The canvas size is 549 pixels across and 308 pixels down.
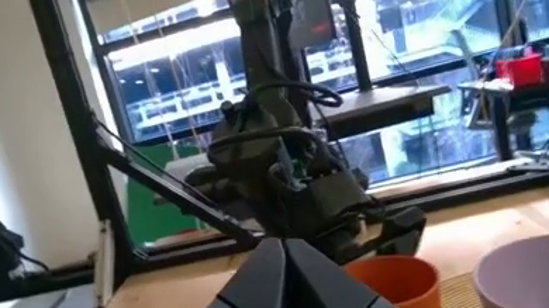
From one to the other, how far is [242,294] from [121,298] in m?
0.652

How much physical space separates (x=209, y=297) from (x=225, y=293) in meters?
0.556

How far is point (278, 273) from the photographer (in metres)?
0.084

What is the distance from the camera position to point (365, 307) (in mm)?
71

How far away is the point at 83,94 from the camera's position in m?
0.704

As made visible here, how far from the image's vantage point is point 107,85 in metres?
3.274

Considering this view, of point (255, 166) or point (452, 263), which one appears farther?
point (452, 263)

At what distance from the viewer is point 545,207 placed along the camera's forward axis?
0.655 metres

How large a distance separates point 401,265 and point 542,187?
0.485 meters

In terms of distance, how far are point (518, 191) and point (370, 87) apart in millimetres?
864

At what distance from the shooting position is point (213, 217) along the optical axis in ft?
2.438

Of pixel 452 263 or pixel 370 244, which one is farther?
pixel 452 263

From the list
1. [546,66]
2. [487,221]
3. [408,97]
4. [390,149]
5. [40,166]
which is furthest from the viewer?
[390,149]

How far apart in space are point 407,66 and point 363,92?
6.914 feet

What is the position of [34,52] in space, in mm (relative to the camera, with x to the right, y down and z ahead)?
(-1555, -657, 2895)

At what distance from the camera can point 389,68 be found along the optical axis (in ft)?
11.407

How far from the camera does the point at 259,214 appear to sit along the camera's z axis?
16.26 inches

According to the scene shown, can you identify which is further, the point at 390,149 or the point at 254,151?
the point at 390,149

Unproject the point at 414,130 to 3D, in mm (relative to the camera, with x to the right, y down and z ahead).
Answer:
(991, -166, 3363)

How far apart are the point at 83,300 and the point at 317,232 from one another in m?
0.470

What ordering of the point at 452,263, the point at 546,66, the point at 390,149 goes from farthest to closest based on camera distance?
the point at 390,149
the point at 546,66
the point at 452,263

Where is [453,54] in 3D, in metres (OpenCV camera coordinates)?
(1.280, -0.712, 3.427)

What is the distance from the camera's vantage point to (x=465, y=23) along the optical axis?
3.412m
